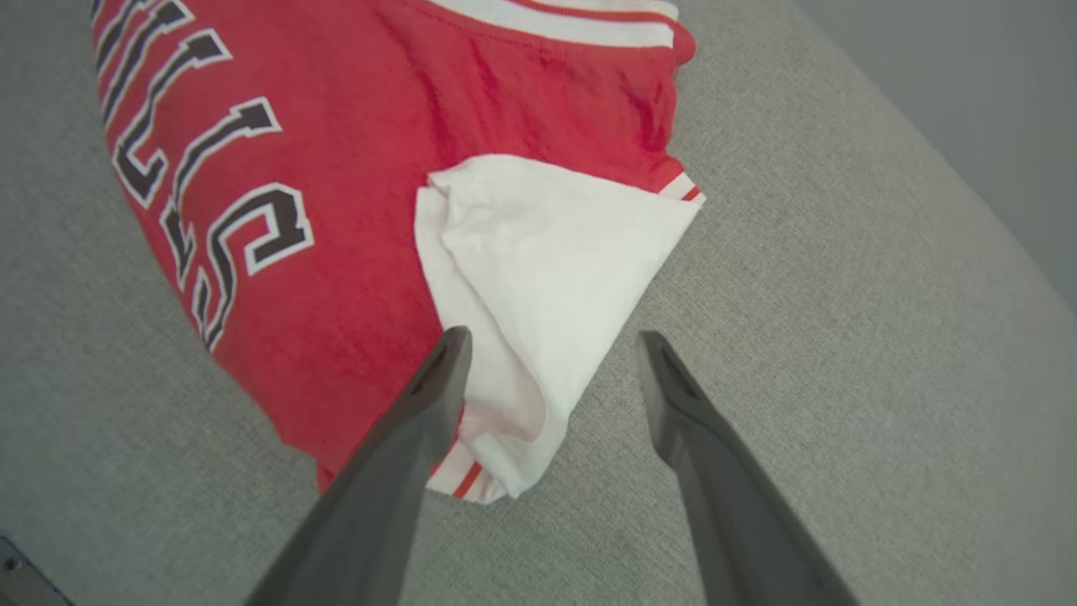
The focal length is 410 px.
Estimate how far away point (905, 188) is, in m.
0.241
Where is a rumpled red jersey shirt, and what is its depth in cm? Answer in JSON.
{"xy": [352, 168], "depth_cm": 12.5}
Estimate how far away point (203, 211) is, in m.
0.118
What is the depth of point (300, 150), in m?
0.123
